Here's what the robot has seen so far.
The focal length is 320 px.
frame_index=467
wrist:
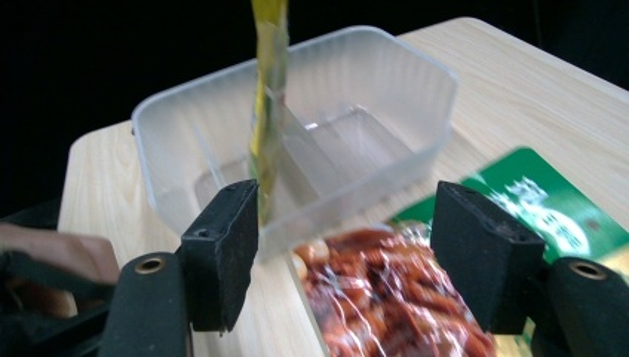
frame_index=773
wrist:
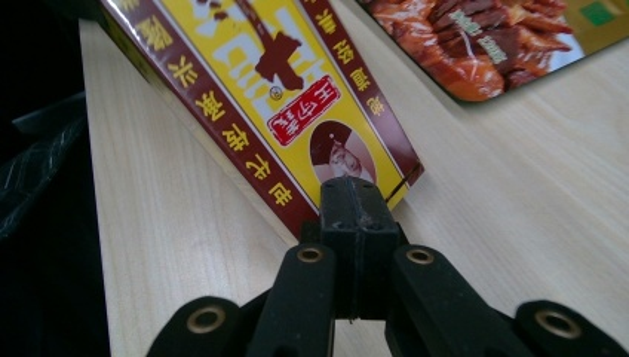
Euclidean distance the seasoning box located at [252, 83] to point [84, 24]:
0.26 m
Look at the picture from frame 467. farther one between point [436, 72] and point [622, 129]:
point [622, 129]
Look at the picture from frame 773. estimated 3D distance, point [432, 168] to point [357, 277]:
0.09 m
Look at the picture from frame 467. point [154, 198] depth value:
0.20 m
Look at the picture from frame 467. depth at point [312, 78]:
0.33 m
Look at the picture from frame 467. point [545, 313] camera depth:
0.06 m
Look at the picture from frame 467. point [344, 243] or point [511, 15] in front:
point [344, 243]
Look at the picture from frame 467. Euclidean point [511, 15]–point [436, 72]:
1.17 m
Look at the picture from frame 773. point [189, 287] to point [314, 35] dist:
0.12 m
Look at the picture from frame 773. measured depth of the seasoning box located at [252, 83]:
0.11 m
